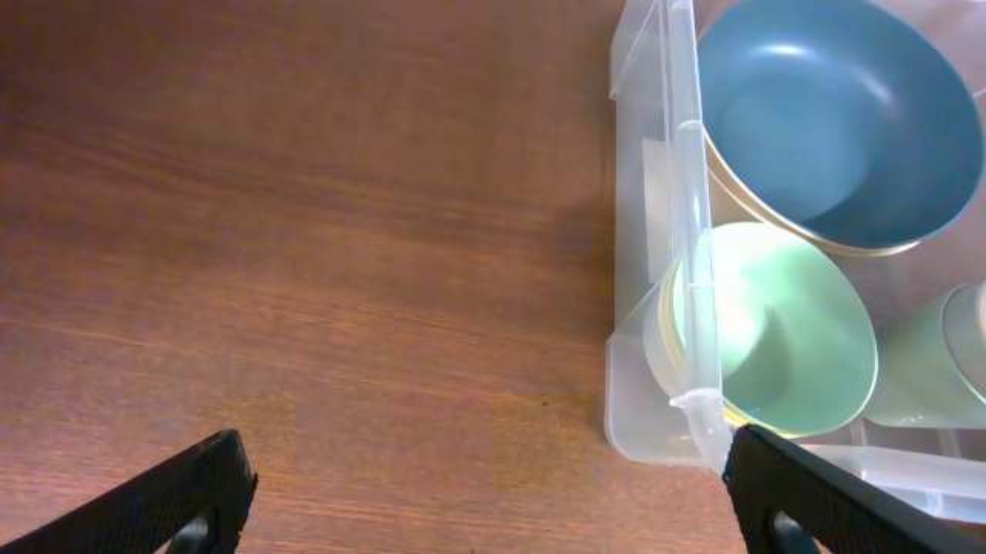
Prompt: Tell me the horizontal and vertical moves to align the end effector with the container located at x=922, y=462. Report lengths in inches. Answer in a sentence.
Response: Correction is 7.0 inches right and 3.4 inches down.

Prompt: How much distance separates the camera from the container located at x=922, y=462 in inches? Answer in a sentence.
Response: It's roughly 8.1 inches from the lens.

